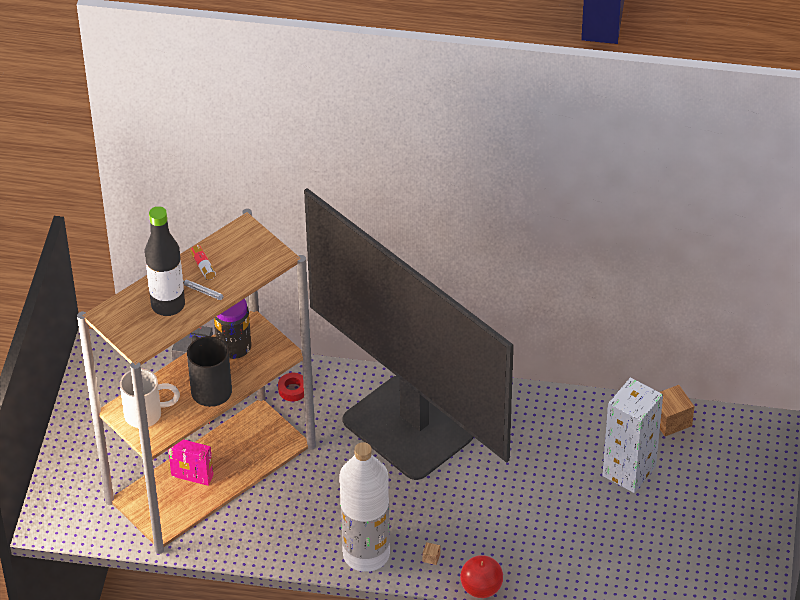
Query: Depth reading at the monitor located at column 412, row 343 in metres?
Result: About 5.0 meters
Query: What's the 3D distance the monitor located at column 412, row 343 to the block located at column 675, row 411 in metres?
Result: About 0.5 meters
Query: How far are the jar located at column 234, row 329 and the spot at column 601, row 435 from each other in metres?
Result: About 0.8 meters
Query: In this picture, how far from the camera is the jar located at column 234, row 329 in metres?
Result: About 4.9 meters
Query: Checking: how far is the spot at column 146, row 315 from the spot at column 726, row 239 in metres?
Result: About 1.3 meters
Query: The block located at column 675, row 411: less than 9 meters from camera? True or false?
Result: True
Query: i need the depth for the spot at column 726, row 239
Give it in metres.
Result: About 5.3 meters
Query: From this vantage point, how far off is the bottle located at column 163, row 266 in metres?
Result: About 4.6 meters
